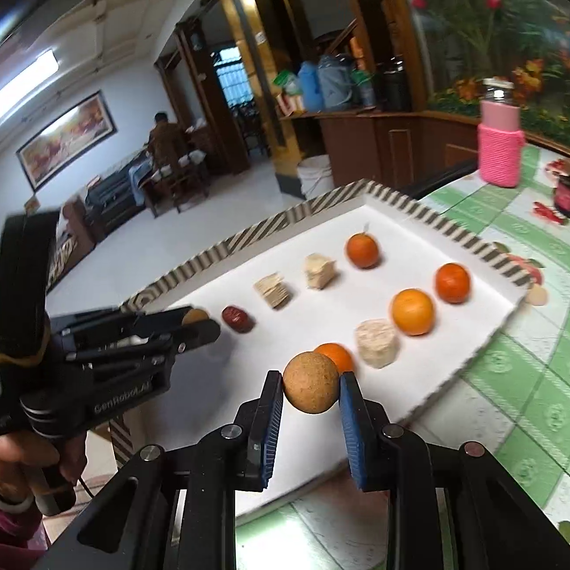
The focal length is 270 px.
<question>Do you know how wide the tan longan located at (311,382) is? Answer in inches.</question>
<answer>Looks like 0.9 in.</answer>
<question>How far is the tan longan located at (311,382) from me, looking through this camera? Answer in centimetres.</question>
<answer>Its depth is about 10.9 cm.</answer>
